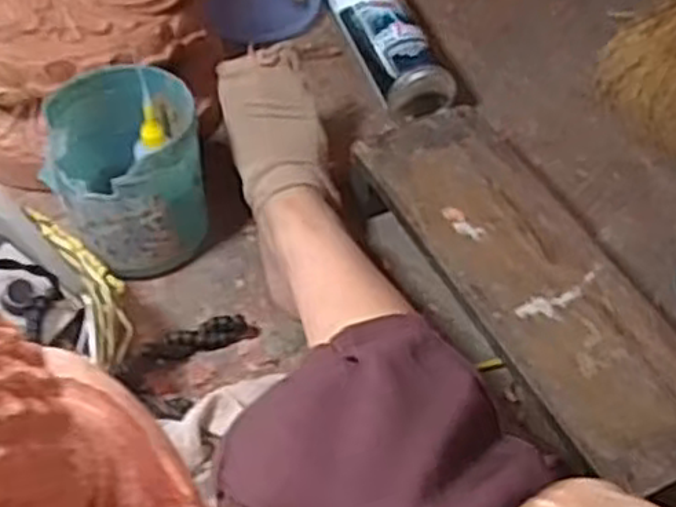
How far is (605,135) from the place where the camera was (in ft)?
2.581

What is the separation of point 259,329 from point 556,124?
0.333m

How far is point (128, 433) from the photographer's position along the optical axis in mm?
245

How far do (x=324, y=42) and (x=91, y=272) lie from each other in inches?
14.87

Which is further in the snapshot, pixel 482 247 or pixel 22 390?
pixel 482 247

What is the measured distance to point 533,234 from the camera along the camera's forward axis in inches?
25.22

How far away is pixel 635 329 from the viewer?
58.8 cm

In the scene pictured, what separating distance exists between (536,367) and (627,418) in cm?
6.1

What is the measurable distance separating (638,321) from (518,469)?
28.1 cm

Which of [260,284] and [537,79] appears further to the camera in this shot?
[537,79]

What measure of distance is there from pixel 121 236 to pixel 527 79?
0.412 meters

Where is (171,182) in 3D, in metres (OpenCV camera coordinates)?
(-0.116, -0.050, 0.629)

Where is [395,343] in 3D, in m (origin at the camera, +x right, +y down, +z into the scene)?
(0.027, 0.042, 0.426)

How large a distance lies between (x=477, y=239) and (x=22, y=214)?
12.37 inches

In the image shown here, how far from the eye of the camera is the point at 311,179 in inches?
25.53

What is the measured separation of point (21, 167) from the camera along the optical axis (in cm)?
71.7

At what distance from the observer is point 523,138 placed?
0.789 m

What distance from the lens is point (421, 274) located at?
680mm

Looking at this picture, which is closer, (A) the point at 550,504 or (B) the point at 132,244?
(A) the point at 550,504

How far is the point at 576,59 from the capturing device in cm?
84.8

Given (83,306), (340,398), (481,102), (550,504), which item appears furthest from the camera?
(481,102)

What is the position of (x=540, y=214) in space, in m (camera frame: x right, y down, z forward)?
(0.146, -0.028, 0.651)

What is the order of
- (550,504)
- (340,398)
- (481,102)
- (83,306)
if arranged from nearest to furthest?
(550,504) → (340,398) → (83,306) → (481,102)
